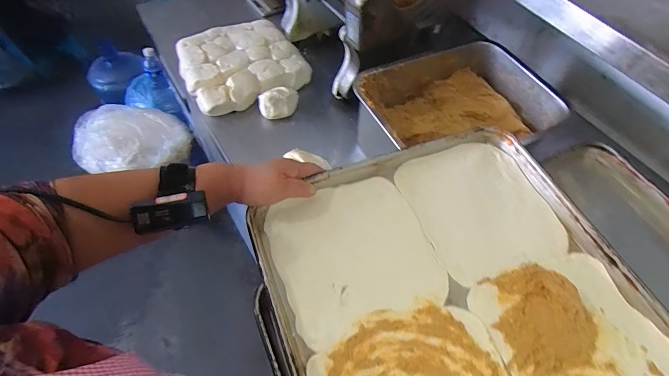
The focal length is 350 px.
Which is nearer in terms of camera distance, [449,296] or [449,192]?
[449,296]

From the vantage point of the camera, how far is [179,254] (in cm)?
139.9

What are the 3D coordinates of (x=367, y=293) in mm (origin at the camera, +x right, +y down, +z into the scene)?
(38, 120, 401)

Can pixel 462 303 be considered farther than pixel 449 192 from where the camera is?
No

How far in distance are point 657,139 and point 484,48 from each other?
45.3cm

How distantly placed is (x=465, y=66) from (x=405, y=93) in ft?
0.476

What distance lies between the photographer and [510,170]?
51.3cm

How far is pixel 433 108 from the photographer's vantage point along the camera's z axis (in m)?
0.746

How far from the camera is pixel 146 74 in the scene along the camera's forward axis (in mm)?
1263

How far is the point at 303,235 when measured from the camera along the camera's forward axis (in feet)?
1.420

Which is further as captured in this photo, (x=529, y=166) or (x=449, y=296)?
(x=529, y=166)

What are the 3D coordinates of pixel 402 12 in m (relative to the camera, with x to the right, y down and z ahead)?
(0.127, -0.326, 0.653)

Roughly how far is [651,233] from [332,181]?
461mm

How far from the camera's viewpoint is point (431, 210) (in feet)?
1.545

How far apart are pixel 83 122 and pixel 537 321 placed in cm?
129.4

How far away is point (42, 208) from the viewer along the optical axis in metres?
0.316

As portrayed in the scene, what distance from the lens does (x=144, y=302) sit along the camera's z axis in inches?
54.20

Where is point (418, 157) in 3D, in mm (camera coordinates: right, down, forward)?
(120, -44, 506)

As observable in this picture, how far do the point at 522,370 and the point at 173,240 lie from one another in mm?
1311

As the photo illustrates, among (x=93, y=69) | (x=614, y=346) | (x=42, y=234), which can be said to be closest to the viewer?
(x=42, y=234)

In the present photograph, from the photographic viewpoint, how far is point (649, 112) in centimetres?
77.8

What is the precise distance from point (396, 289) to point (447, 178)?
18.7 cm

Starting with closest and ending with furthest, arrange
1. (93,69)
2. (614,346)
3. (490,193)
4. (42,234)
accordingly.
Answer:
(42,234) → (614,346) → (490,193) → (93,69)
